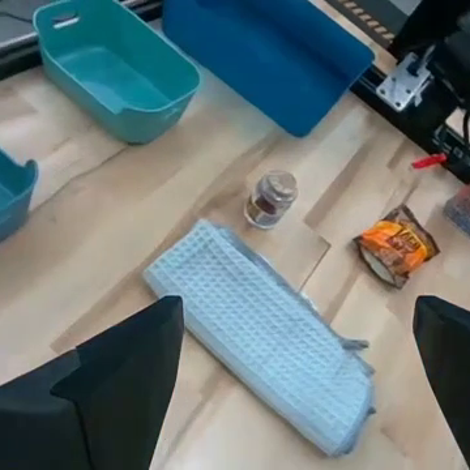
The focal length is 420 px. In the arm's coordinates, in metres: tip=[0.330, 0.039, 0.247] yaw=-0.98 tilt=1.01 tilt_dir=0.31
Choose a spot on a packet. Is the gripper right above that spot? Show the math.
Packet: pixel (396, 246)
Going straight down, the gripper lands at: (134, 450)
Gap right in the picture ≈ 0.261 m
Gap up in the picture ≈ 0.229 m
Picture right, in the arm's axes = (cos(yaw), sin(yaw)) = (cos(-0.98), sin(-0.98)) = (0.557, -0.830)
Picture up, in the arm's axes = (-sin(yaw), cos(yaw)) = (0.830, 0.557)
Move = gap right × picture right + gap up × picture up = 0.261 × (0.557, -0.830) + 0.229 × (0.830, 0.557) = (0.335, -0.089) m
New position = tip + move = (0.330, 0.039) + (0.335, -0.089) = (0.665, -0.050) m
Distance to move = √(0.335² + (-0.089)²) = 0.347 m
Lined up (within 0.02 m)? 0.347 ≥ 0.02, so no
